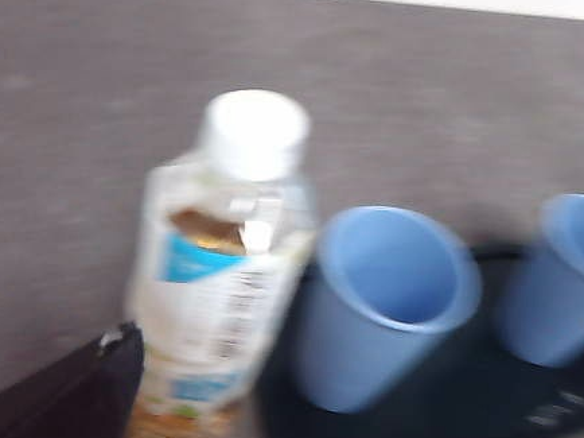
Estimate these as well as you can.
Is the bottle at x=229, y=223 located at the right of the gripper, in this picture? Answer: No
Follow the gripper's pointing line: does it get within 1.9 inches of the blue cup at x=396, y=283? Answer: No
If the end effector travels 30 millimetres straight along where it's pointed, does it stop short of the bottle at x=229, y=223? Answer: Yes
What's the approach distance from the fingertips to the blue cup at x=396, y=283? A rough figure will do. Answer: Around 22 centimetres forward.
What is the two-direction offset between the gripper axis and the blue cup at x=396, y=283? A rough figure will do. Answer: It's 2 centimetres right and 11 centimetres down in the gripper's frame.
